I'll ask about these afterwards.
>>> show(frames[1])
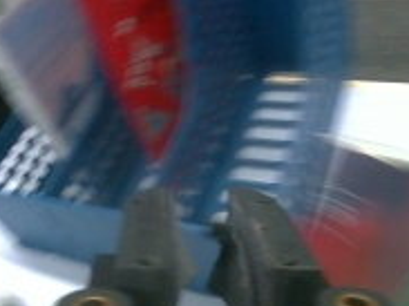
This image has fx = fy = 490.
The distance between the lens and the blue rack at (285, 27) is 0.47 m.
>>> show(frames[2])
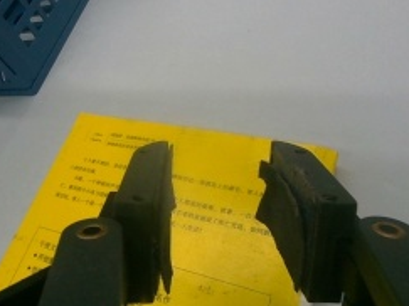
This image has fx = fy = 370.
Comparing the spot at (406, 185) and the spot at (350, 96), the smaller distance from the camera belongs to the spot at (406, 185).
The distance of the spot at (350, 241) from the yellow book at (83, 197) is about 0.14 m.
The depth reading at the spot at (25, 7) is 0.26 m.
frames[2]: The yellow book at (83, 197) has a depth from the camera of 0.18 m.
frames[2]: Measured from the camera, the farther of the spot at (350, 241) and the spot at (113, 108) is the spot at (113, 108).
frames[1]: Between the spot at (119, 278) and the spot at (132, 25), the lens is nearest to the spot at (119, 278).
